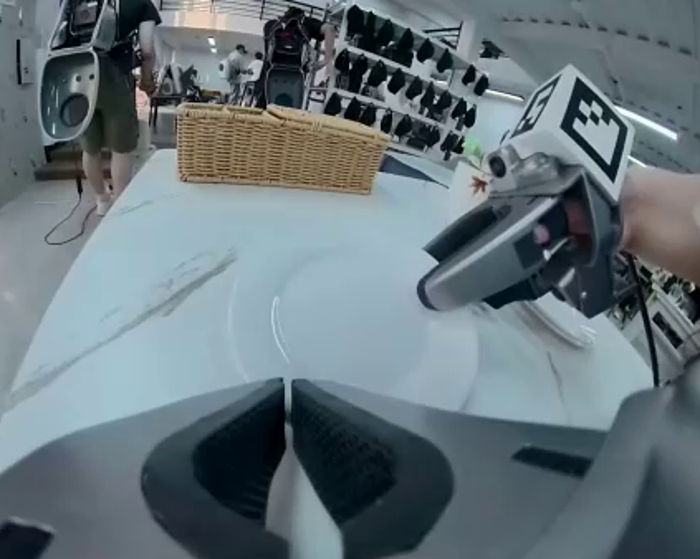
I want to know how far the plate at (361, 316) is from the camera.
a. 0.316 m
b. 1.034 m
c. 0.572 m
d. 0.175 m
d
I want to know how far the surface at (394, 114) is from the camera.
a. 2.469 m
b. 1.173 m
a
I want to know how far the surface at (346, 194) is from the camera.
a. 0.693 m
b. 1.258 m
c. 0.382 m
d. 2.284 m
c
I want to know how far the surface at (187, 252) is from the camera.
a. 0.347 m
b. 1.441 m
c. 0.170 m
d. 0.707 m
c
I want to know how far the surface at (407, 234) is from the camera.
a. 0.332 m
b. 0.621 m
a
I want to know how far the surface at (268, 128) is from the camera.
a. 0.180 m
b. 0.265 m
b
